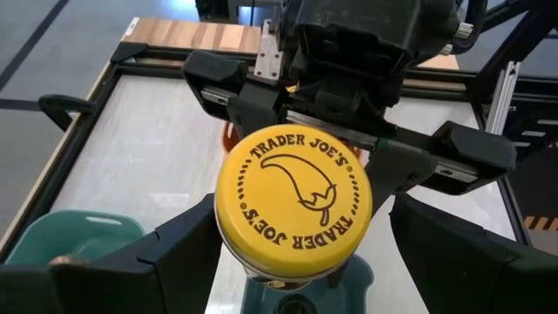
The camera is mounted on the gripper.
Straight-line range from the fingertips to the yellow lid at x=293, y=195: 3.0 cm.
